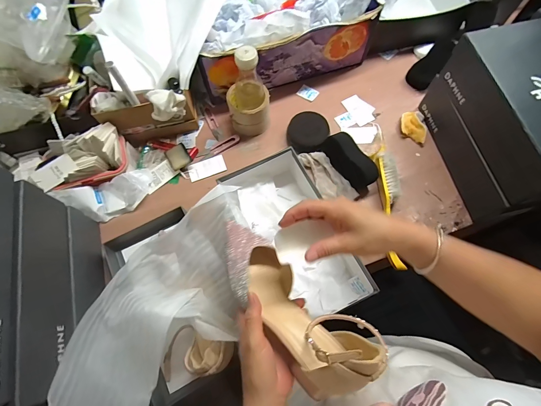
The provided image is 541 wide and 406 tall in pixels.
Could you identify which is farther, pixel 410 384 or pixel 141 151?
pixel 141 151

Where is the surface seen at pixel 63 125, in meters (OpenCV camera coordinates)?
(-0.396, -0.148, 0.548)

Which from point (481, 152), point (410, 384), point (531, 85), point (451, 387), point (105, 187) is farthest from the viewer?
point (105, 187)

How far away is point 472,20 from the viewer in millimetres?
680

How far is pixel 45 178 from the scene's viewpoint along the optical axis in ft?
1.81

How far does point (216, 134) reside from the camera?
0.66m

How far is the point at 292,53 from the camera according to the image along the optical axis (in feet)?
2.00

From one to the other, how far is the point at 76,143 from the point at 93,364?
0.39m

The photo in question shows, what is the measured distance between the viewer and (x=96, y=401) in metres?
0.40

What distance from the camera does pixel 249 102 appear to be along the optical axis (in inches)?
23.29

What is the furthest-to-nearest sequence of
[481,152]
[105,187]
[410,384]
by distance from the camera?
1. [105,187]
2. [481,152]
3. [410,384]

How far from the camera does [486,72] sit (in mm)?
470

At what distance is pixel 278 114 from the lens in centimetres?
68.1

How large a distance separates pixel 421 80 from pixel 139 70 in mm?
585

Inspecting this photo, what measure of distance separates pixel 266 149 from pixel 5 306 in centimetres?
49.5

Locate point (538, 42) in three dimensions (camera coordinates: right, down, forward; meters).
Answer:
(0.442, -0.264, 0.474)

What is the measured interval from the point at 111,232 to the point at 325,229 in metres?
0.44

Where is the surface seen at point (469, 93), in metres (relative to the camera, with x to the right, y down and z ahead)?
(0.354, -0.194, 0.511)

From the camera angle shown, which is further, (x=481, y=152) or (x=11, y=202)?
(x=481, y=152)

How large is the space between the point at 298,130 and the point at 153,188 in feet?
1.09

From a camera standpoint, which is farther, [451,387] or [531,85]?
[531,85]

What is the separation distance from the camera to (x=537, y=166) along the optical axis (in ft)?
1.38

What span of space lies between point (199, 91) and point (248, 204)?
328 millimetres
